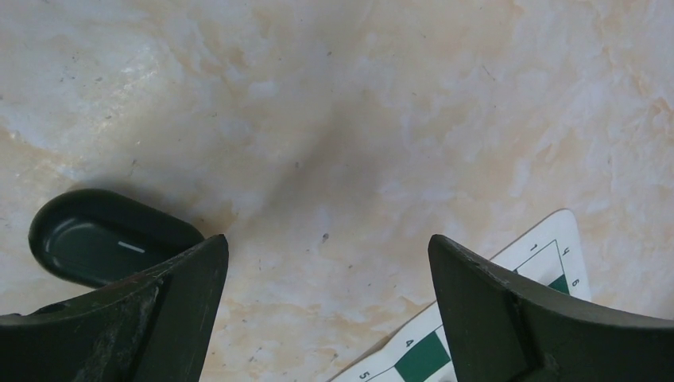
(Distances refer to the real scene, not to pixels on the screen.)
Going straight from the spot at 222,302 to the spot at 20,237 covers 9.0 centimetres.
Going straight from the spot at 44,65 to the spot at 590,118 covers 29.7 centimetres.
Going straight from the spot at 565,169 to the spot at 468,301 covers 18.1 centimetres.
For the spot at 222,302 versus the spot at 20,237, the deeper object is the spot at 222,302.
